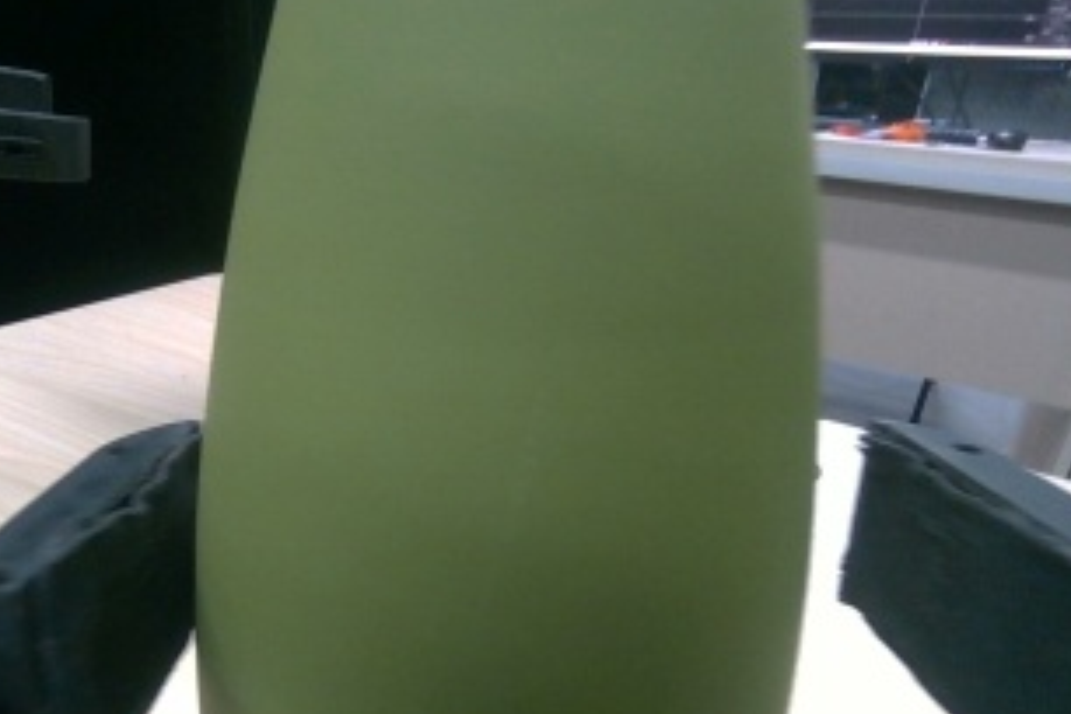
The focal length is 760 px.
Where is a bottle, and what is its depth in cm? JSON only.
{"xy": [509, 386], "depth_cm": 5.0}
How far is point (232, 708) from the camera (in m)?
0.064
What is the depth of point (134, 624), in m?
0.073
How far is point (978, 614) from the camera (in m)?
0.074
